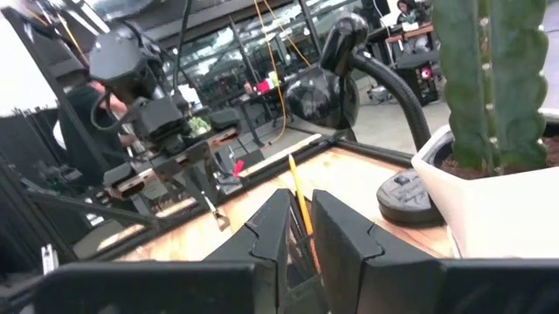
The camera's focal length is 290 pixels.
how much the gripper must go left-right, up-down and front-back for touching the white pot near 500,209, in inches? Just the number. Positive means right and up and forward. 6.2, -2.3, 3.6
